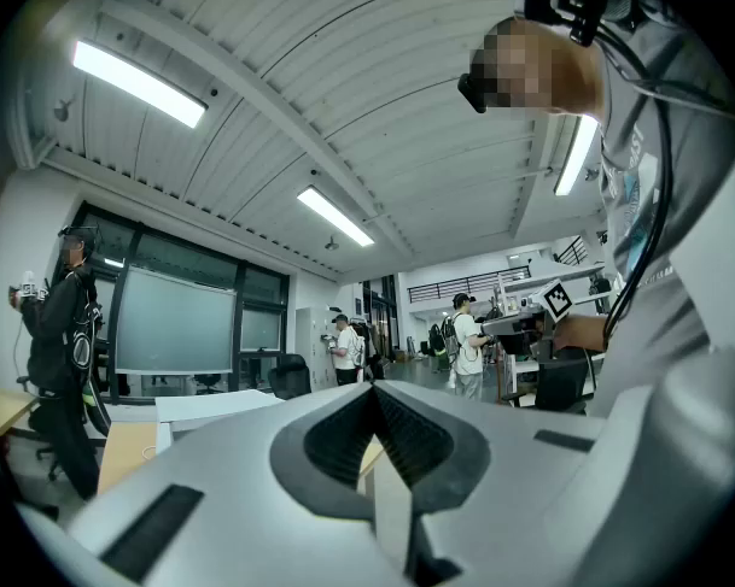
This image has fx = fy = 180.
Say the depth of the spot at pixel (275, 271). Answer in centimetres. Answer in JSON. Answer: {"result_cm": 339.4}
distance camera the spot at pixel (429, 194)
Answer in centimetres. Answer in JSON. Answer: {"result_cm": 202.6}
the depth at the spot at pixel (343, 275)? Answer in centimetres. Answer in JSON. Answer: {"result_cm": 431.1}
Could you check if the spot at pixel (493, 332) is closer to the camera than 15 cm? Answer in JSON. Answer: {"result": false}
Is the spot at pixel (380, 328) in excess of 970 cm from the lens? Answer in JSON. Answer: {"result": false}
